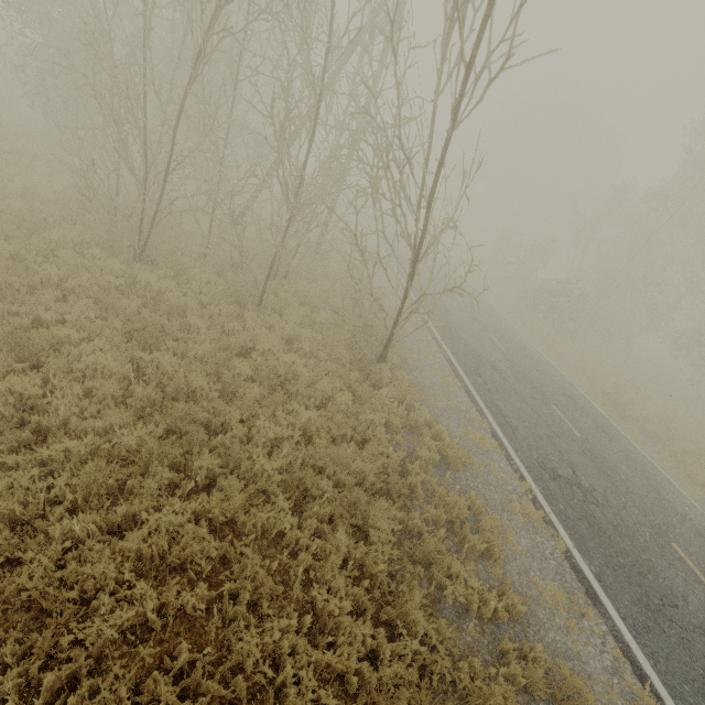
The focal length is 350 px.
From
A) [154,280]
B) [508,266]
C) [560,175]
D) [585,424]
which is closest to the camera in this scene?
[154,280]

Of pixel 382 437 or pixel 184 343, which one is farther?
pixel 184 343

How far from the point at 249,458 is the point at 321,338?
15.1 ft

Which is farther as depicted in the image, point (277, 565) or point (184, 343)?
point (184, 343)

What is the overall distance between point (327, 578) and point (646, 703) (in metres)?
5.39

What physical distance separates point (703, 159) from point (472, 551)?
26.7m

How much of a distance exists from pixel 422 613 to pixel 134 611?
3.59m

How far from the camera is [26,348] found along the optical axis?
601 cm

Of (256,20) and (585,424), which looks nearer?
(256,20)

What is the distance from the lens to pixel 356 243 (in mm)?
6969

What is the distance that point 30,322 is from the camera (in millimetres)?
6828

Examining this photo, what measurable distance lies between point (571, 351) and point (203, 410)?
791 inches

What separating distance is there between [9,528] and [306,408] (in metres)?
4.91

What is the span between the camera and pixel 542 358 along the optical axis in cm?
1730

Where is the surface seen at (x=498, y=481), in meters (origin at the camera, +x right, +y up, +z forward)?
(3.50, -3.10, 8.45)

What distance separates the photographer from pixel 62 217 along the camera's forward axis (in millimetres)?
10078

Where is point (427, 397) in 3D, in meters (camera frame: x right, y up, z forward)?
(2.22, -1.31, 10.37)

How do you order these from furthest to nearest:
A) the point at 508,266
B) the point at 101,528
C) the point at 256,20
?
the point at 508,266, the point at 256,20, the point at 101,528

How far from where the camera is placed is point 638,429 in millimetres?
15242

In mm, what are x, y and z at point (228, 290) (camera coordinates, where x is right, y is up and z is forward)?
(-3527, 1771, 10031)

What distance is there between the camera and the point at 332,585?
483 cm

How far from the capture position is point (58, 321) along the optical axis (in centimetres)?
723

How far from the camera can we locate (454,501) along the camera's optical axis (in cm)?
716
